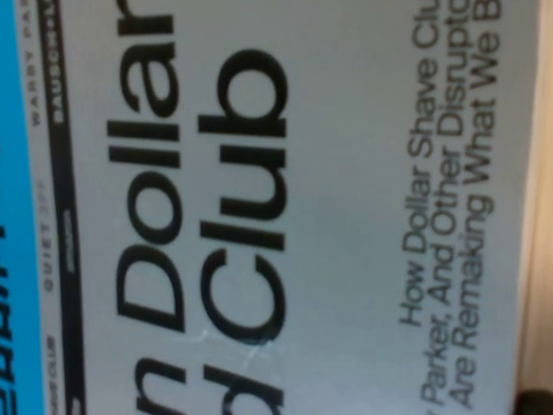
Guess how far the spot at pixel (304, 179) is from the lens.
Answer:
12.0 cm, roughly.
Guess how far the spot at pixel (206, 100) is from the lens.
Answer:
12.9 cm, roughly.
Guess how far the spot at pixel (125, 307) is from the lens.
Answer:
14.7 cm, roughly.
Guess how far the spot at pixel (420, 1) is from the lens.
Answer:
10.7 cm, roughly.
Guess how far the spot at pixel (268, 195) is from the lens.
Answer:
12.4 cm, roughly.
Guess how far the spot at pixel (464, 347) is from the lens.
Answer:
10.9 cm, roughly.
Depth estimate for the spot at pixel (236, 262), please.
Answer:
Depth: 13.0 cm.
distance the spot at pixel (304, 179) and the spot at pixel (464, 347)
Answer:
Roughly 3.7 cm in a straight line.
